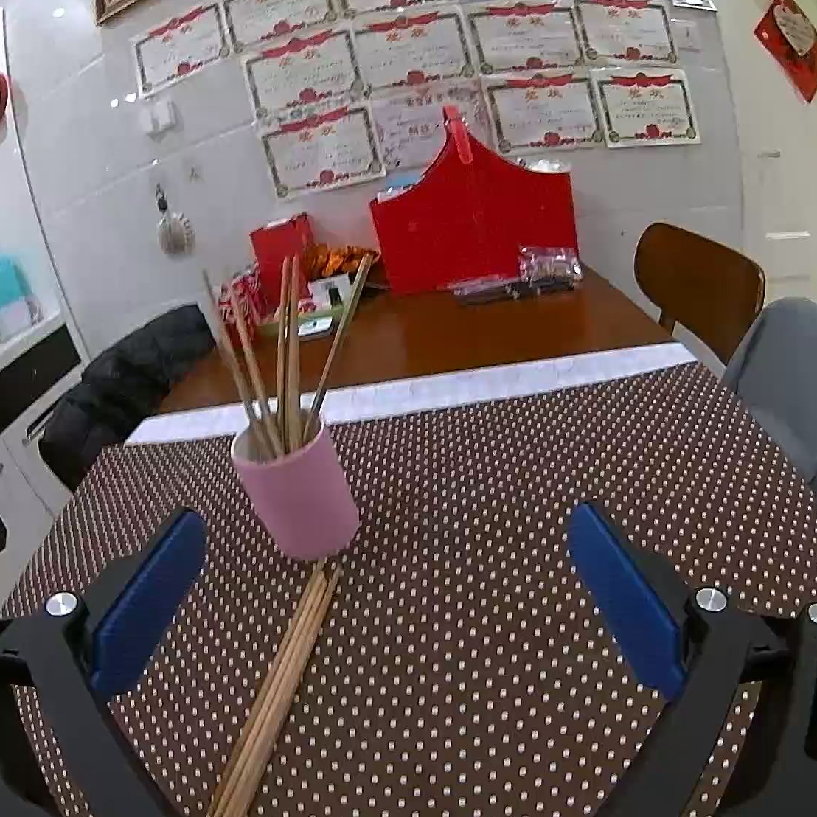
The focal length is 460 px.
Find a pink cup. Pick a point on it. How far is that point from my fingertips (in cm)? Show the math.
Where the fingertips would meet: at (391, 503), depth: about 12.9 cm
Pink cup: at (301, 494), depth: about 33.5 cm
Forward = object depth - fingertip depth = 33.5 - 12.9 = 20.6 cm
Right of the fingertips: about -6.7 cm
Down from the fingertips: about 5.2 cm
Distance = sqrt(forward^2 + right^2 + down^2) = sqrt(20.6^2 + (-6.7)^2 + 5.2^2) = 22.3 cm
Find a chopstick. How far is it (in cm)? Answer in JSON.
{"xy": [280, 700], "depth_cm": 24.7}
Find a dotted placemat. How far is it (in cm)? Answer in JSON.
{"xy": [468, 710], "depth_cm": 22.2}
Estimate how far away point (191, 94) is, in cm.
92.1
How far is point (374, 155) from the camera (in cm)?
98.2
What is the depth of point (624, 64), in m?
0.797
